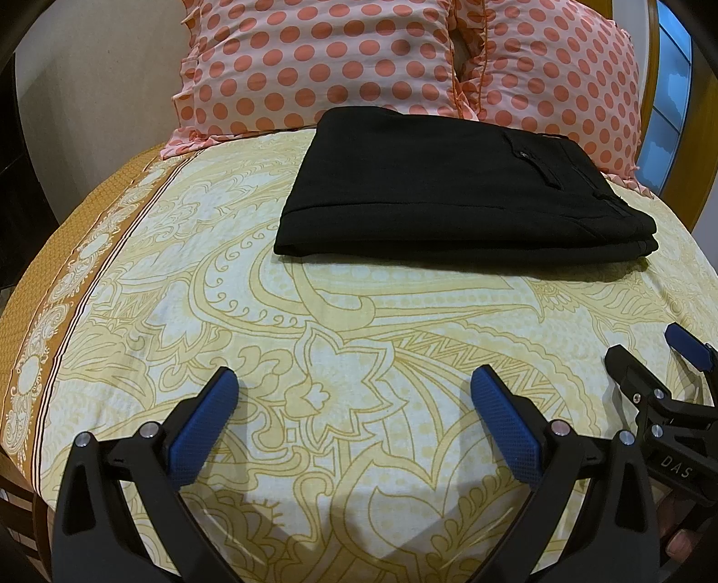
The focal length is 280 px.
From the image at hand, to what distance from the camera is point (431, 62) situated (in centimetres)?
29.0

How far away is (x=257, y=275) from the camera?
5.87 inches

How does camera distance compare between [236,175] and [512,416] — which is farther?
[236,175]

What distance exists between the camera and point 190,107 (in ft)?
1.12

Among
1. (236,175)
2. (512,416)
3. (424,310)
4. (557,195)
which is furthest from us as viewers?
(236,175)

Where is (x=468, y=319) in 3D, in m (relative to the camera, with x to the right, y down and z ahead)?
(0.054, 0.014, 0.129)

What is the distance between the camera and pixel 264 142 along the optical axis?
0.31 meters

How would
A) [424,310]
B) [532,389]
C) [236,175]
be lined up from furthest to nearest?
1. [236,175]
2. [424,310]
3. [532,389]

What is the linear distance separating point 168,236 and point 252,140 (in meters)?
0.22

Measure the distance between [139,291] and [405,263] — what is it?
17.0 cm

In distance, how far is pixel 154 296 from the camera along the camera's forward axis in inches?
5.46

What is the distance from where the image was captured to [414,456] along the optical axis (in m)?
0.09

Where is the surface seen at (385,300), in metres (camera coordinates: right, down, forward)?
(0.013, 0.004, 0.137)

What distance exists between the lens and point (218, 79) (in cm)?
27.8

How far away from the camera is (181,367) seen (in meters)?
0.11

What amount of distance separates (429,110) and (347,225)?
306 mm

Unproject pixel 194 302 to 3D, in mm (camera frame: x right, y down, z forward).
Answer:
(-91, 6, 136)

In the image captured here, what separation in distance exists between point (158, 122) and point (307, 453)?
0.67 metres

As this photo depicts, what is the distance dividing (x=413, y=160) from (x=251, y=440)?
214 millimetres

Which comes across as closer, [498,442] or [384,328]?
[498,442]

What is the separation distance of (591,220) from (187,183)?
37.2cm

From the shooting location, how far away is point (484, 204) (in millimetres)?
157

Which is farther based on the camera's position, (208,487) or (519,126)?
(519,126)
